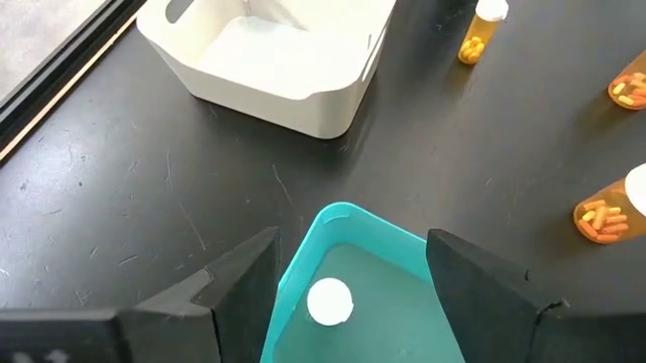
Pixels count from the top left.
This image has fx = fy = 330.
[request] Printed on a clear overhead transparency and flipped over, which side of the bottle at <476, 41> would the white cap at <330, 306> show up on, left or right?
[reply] right
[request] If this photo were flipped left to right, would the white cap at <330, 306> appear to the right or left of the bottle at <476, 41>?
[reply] right
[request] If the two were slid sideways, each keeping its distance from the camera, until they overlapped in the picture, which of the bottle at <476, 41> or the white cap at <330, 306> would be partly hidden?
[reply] the bottle
